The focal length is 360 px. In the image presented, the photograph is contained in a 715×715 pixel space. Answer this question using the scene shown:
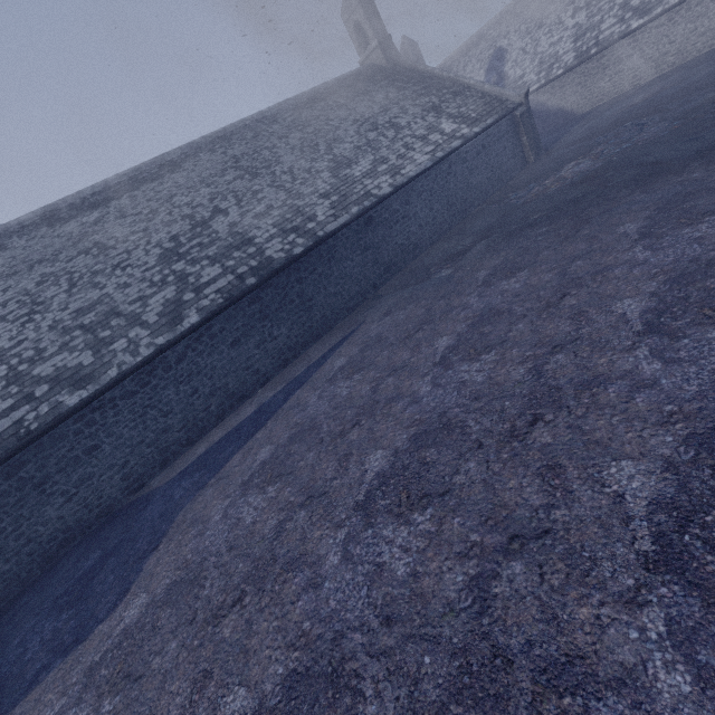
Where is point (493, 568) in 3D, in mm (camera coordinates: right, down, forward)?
(1337, 2074, 3521)

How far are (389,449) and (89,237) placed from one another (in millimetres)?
13811

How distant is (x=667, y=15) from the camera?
19.3 metres

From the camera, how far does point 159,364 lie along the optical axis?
33.8ft

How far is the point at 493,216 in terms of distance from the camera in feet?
47.5

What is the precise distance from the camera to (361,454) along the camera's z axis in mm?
6141

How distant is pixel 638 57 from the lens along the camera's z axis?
20969mm

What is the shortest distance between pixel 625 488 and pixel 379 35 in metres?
26.8

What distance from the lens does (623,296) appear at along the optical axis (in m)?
5.90

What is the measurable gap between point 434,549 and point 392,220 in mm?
13194

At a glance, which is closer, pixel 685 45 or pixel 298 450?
pixel 298 450

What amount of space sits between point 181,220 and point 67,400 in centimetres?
754

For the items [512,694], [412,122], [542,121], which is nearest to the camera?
[512,694]

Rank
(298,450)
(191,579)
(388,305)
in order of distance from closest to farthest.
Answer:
(191,579)
(298,450)
(388,305)

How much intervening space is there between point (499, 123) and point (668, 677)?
855 inches

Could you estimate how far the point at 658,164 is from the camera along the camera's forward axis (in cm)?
977

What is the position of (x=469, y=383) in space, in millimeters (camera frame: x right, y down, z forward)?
(1936, 453, 6164)

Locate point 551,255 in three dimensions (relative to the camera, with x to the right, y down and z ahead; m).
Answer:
(4.68, -2.47, 8.64)

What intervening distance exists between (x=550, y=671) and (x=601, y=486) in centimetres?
173

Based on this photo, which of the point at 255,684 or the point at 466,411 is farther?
the point at 466,411

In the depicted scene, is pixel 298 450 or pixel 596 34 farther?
pixel 596 34

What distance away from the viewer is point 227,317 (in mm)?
11266

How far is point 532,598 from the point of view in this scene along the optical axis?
3146mm
